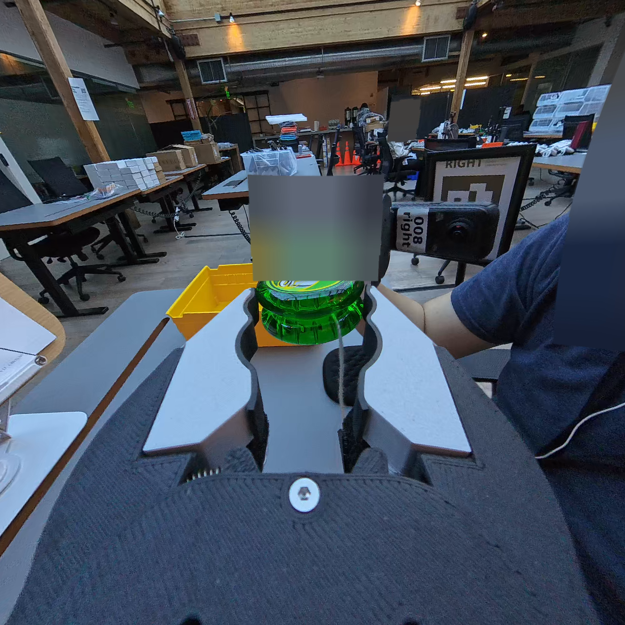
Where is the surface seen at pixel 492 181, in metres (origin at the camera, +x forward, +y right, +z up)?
(0.669, 0.459, 0.335)

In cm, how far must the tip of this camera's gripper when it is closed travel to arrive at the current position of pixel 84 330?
253.4

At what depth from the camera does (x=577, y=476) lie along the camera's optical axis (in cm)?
25.6

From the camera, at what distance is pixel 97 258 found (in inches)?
129.78

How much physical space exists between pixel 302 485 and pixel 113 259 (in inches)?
159.73

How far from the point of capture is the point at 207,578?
4.1 cm

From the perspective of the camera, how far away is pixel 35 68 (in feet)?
13.920

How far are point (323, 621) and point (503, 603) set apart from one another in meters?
0.026

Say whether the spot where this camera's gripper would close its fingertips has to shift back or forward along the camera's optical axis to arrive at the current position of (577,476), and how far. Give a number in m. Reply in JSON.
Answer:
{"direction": "forward", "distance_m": 0.103}

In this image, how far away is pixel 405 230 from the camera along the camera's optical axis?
0.242 metres

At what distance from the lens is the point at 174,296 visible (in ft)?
2.500

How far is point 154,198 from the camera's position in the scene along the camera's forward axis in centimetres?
296.8

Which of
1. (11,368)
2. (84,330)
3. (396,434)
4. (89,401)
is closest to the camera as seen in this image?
(396,434)

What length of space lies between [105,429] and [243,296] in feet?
0.231

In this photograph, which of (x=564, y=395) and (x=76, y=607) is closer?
(x=76, y=607)

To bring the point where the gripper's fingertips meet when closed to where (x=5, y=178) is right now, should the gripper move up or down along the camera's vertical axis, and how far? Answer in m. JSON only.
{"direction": "up", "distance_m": 1.120}

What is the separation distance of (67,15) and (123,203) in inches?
219.38

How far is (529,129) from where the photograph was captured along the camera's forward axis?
4575 mm

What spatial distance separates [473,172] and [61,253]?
3074 mm

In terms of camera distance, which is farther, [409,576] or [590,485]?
[590,485]

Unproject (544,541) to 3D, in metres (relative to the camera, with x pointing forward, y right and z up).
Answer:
(0.047, 0.042, -0.041)

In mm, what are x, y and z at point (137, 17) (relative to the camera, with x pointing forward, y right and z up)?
(4886, -3260, 5499)

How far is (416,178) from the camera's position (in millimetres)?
4783

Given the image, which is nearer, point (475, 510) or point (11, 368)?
point (475, 510)

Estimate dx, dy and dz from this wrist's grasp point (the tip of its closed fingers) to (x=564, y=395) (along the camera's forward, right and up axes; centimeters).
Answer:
(11.6, 26.0, -10.0)

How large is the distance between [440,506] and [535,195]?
5.253 meters

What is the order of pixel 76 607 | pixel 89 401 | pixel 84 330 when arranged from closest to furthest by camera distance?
pixel 76 607, pixel 89 401, pixel 84 330
